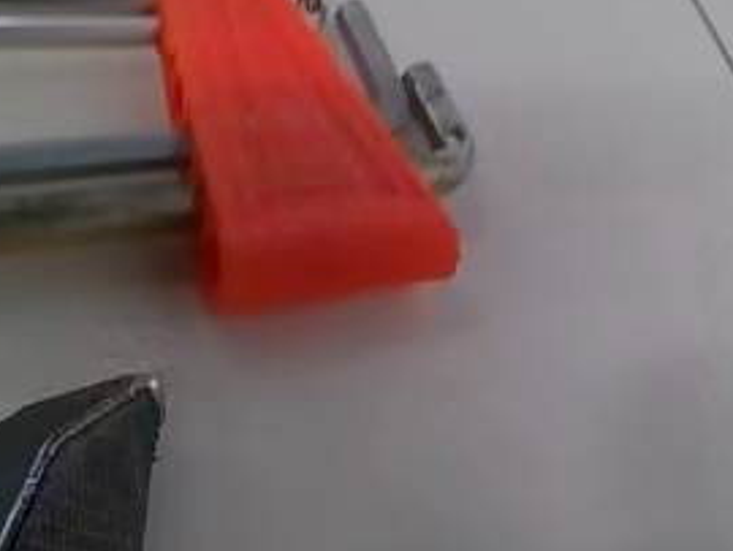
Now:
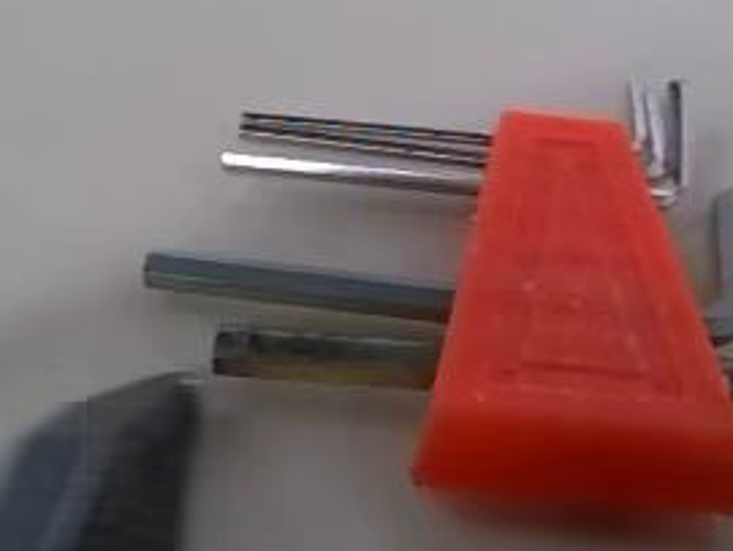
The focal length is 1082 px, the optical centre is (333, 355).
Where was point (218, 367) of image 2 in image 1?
moved
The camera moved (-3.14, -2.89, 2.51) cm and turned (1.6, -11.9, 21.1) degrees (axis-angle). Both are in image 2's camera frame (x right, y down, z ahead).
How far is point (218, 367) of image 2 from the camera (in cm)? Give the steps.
Same point in image 1: it moved, so can't triangulate
Estimated depth ≈ 10.3 cm
